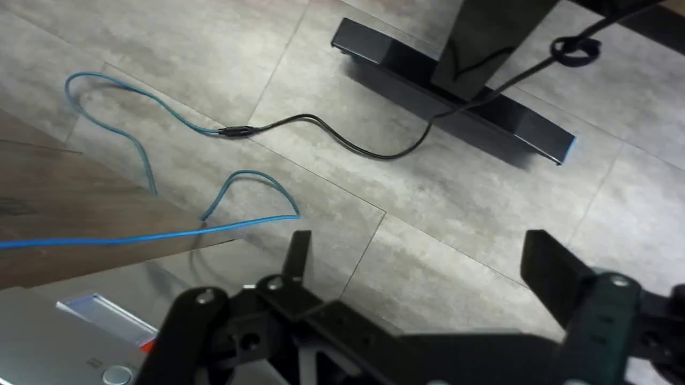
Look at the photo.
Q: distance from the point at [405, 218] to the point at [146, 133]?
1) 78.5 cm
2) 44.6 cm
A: 1)
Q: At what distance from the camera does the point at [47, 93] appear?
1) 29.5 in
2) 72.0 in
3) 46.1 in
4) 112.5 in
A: 3)
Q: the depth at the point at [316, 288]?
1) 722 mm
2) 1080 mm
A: 2)
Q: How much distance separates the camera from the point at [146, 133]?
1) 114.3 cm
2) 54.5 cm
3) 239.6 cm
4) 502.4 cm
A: 1)
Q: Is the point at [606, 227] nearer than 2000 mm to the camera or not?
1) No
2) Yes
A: 2)
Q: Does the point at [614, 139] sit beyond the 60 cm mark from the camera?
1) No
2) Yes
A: 2)
